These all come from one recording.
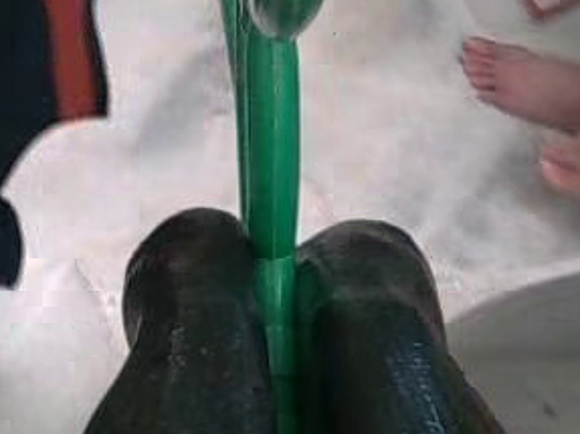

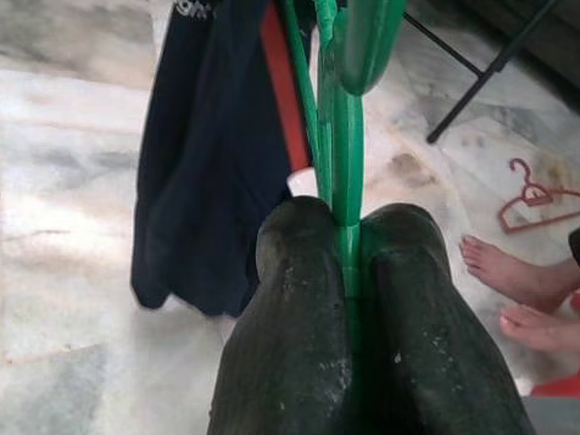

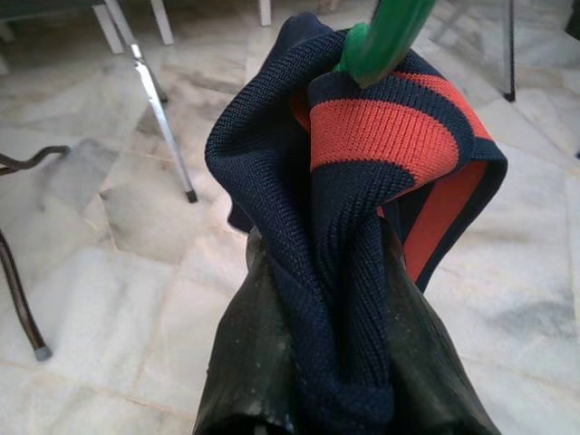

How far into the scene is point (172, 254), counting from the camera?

83.4 centimetres.

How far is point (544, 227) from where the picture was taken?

88.0 centimetres.

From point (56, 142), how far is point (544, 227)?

131.4 centimetres.

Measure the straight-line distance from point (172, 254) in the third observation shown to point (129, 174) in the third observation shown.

28.1 centimetres.

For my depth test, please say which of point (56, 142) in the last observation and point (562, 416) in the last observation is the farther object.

Point (56, 142) in the last observation.

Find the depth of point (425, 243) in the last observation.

11.2 centimetres.

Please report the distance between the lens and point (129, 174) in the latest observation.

95.7 centimetres.

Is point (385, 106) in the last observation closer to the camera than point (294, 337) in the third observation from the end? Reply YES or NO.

YES.

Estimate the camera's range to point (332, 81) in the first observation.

96.4 centimetres.

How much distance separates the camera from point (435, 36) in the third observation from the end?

103.4 centimetres.

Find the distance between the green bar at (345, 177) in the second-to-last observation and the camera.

8.3 centimetres.

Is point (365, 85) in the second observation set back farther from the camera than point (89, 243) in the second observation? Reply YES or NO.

NO.

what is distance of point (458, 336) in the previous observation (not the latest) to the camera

6.1 centimetres.

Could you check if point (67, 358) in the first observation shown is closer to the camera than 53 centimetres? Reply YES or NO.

NO.

